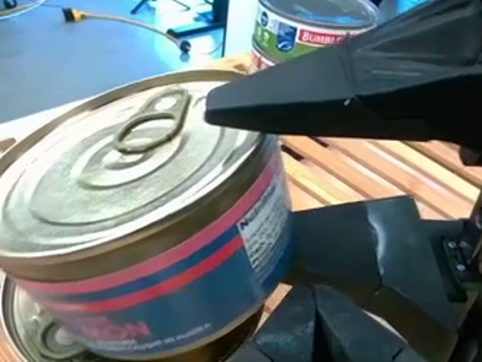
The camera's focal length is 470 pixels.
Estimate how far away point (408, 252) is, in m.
0.142
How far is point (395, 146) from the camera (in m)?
0.321
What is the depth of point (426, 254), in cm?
14.4
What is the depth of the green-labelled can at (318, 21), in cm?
31.1
